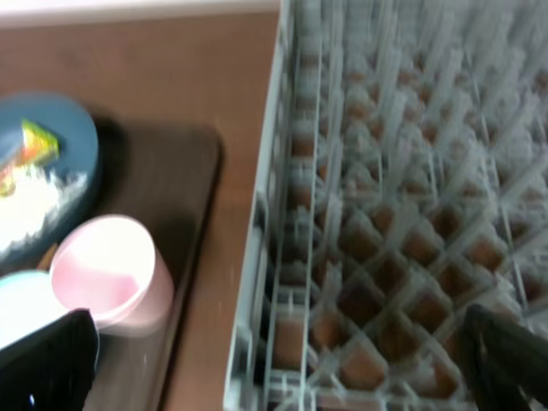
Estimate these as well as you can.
**By how much should the gripper move forward to bring its tips level with the pinkish cup located at (x=110, y=275), in millimeters?**
174

**Which side of the fingers is the pinkish cup located at (x=110, y=275) on, and how far over, in millimeters? Count right as positive.**
-131

